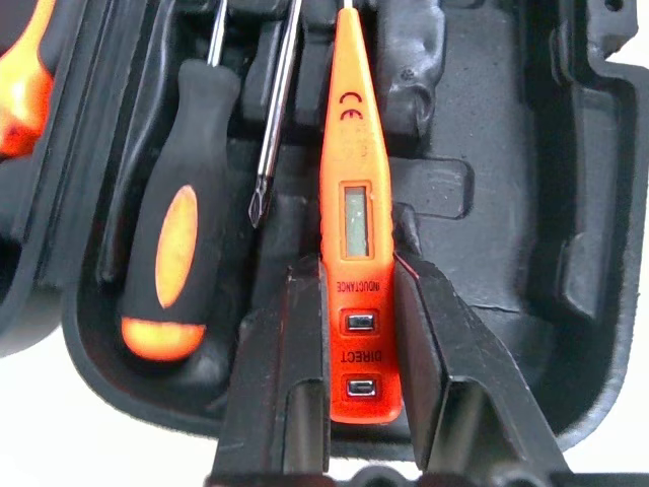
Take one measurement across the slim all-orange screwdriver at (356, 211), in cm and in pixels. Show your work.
Physical size ≈ 1.5 cm
Opposite edges: (322, 213), (391, 210)
Size in pixels = √((391 - 322)² + (213 - 210)²) = 69 px
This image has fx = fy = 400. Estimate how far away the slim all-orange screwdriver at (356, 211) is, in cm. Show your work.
Depth = focal length × physical size / size in pixels = 400 × 1.5 / 69 = 8.7 cm
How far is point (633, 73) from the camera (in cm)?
10.4
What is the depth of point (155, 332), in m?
0.101
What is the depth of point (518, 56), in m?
0.127
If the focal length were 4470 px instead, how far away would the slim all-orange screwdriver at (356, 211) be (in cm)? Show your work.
Depth = focal length × physical size / size in pixels = 4470 × 1.5 / 69 = 97.2 cm
